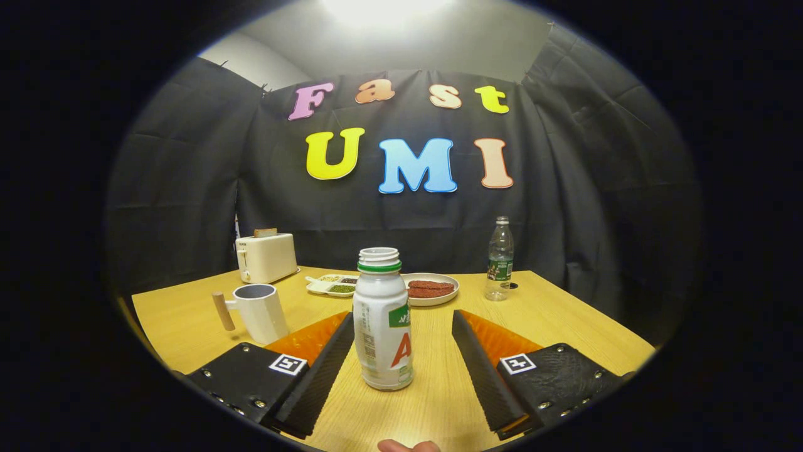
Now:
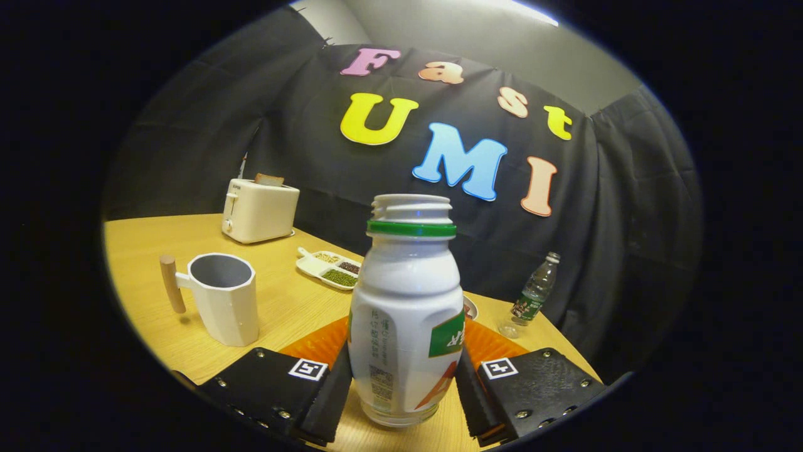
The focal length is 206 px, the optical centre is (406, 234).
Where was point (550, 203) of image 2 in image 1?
[509, 174]
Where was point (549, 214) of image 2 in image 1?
[512, 183]
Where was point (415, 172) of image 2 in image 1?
[381, 189]
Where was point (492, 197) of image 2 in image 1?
[453, 187]
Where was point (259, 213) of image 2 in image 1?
[267, 259]
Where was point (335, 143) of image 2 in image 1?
[308, 185]
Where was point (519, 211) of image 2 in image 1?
[483, 190]
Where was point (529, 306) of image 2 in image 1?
[498, 267]
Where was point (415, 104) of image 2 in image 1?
[362, 130]
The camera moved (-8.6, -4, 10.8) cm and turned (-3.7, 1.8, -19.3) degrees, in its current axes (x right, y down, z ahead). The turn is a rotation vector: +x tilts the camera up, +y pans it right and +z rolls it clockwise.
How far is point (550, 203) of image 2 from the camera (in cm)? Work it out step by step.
In image 1: (509, 174)
Lens distortion: too large to triangulate
Estimated depth ≈ 75.5 cm
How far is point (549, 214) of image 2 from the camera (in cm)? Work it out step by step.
In image 1: (512, 183)
Lens distortion: too large to triangulate
Estimated depth ≈ 75.9 cm
